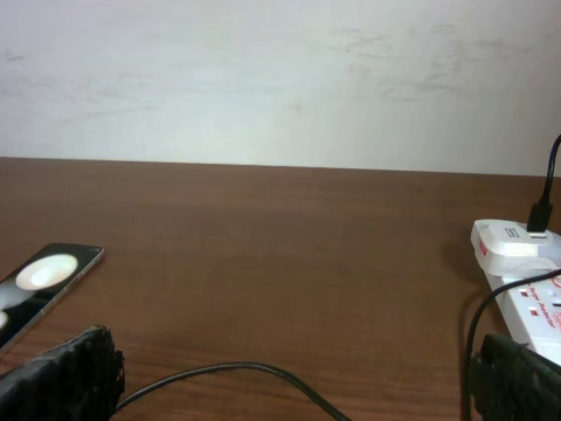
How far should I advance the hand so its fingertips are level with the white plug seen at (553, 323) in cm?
15.8
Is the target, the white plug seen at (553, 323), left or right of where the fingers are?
right
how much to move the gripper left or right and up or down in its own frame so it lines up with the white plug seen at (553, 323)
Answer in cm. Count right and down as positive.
19.6, 13.0
